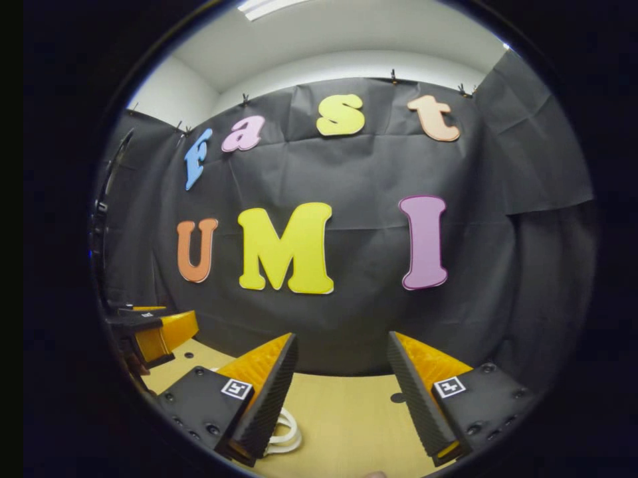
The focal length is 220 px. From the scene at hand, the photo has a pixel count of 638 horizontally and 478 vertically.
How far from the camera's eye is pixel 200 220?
883 mm

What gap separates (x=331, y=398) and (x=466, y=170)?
1.003m

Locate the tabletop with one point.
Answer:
(398,397)

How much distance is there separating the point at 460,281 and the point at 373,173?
1.655 ft

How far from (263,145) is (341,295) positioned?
28.37 inches

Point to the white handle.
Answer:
[286, 431]

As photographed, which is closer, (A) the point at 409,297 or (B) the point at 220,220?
(A) the point at 409,297

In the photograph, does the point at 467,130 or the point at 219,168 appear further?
the point at 219,168

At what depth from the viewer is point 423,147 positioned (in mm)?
657

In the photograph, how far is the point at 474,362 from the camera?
1.801 feet

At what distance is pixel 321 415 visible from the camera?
0.425m

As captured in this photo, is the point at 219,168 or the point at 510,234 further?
the point at 219,168

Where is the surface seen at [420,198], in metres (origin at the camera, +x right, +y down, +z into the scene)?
(0.320, -0.154, 0.638)

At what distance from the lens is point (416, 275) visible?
0.616 m

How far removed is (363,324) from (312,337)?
0.607 feet

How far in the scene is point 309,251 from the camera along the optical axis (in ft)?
2.306

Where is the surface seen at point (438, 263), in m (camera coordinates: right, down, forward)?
(0.373, 0.082, 0.607)

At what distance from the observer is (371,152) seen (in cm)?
69.6

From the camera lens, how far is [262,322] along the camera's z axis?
72.5cm
